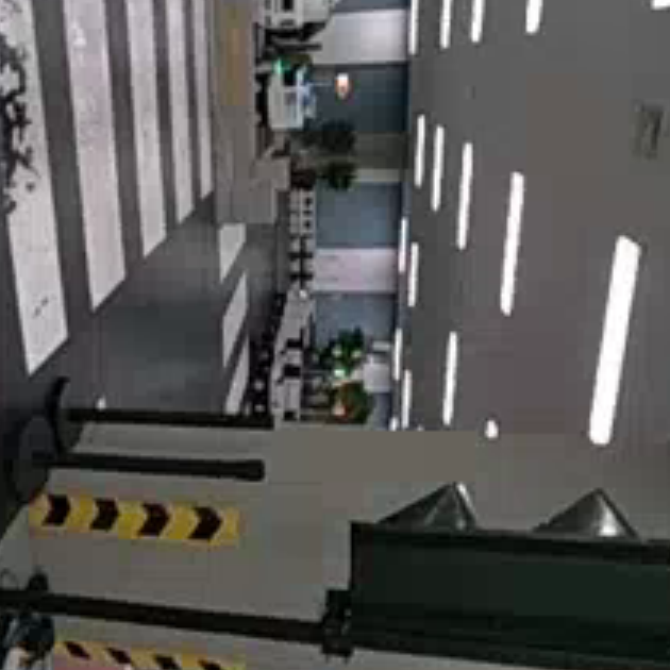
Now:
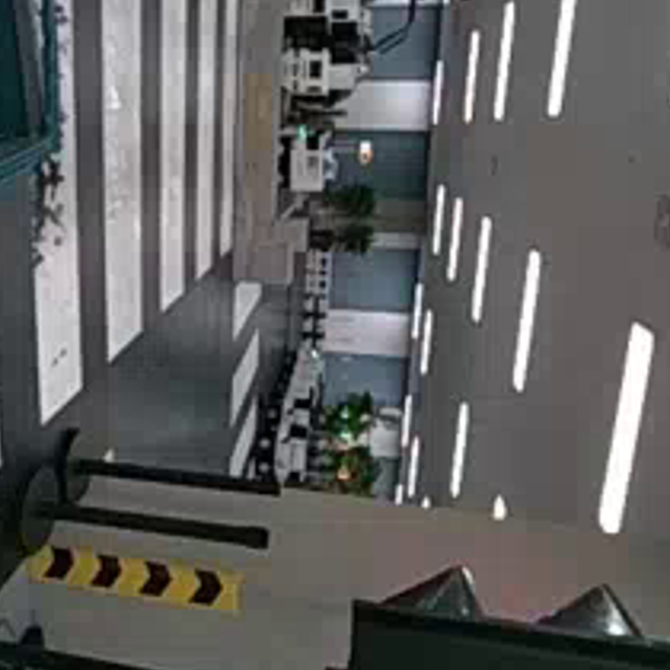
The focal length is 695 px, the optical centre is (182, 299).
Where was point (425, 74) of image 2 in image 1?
[401, 2]
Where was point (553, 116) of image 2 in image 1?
[532, 32]
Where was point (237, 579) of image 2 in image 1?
[236, 512]
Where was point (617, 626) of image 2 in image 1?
[611, 528]
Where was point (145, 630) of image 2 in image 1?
[146, 568]
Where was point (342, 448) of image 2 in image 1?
[336, 385]
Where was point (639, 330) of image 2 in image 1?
[625, 243]
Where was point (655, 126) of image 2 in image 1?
[636, 31]
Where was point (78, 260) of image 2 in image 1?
[53, 205]
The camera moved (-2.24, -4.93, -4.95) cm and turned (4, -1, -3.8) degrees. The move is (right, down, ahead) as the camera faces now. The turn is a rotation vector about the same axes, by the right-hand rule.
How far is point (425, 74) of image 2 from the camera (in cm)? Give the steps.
Match in image 1: (401, 2)
Lens distortion: small
Without the rotation = (401, 2) rotated by (-4, 1, 3.8) degrees = (426, 71)
Shift in y = 71 − 74 = -3 px, too small to triangulate
Estimated depth ≈ 1305.4 cm
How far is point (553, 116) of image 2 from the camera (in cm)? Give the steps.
Match in image 1: (532, 32)
Lens distortion: small
Without the rotation = (532, 32) rotated by (-4, 1, 3.8) degrees = (554, 108)
Shift in y = 108 − 116 = -8 px, too small to triangulate
Estimated depth ≈ 576.4 cm
